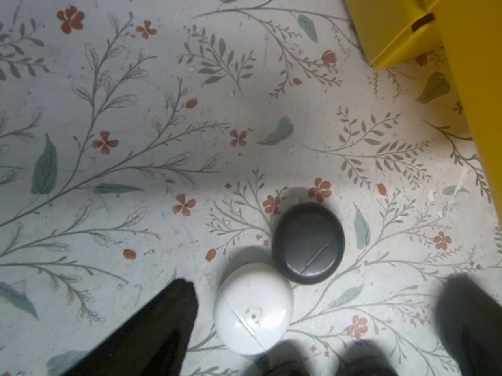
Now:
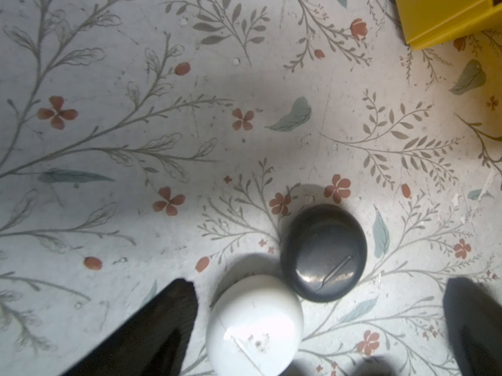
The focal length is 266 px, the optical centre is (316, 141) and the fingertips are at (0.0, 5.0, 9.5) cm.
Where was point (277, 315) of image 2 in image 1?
[268, 293]
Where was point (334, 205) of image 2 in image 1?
[316, 203]
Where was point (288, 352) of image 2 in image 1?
[280, 326]
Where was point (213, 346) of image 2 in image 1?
[218, 318]
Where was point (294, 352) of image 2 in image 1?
[286, 327]
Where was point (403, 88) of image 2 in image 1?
[372, 102]
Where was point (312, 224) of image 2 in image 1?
[294, 218]
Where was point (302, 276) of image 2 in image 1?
[289, 260]
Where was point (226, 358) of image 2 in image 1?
[229, 328]
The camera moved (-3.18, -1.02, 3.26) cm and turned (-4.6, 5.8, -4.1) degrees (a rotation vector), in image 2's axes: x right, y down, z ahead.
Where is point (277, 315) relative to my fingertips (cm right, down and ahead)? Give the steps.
Same point in image 1: (268, 293)
Lens distortion: small
With the camera's turn undone = (268, 293) rotated by (4.6, -5.8, 4.1) degrees = (232, 265)
Shift in y = 265 - 315 = -50 px
Pixels from centre = 265 - 141 = 124 px
Depth = (focal length × move down - pixels from centre × move ahead) / shift = (266 × (-1.02) - 124 × 3.26) / (-50) = (-271.32 - 404.24) / (-50) = -675.56 / (-50) = 13.5 cm
Right of the camera ≈ -2.0 cm
Down from the camera ≈ 8.3 cm
From the fingertips = (right, down, depth) - fingertips = (-2.0, 8.3, 13.5) - (0.0, 5.0, 9.5) = (-2.0, 3.3, 4.0) cm
Is that point where the fingertips would close? no
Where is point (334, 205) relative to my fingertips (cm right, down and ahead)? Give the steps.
Same point in image 1: (316, 203)
Lens distortion: small
With the camera's turn undone = (316, 203) rotated by (4.6, -5.8, 4.1) degrees = (286, 180)
Shift in x = 286 - 334 = -48 px
Pixels from centre = 286 - 316 = -30 px
Depth = (focal length × move right - pixels from centre × move ahead) / shift = (266 × (-3.18) - (-30) × 3.26) / (-48) = (-845.88 - (-97.8)) / (-48) = -748.08 / (-48) = 15.6 cm
Right of the camera ≈ 1.0 cm
Down from the camera ≈ 3.6 cm
From the fingertips = (right, down, depth) - fingertips = (1.0, 3.6, 15.6) - (0.0, 5.0, 9.5) = (1.0, -1.4, 6.1) cm
Is that point where the fingertips would close? no
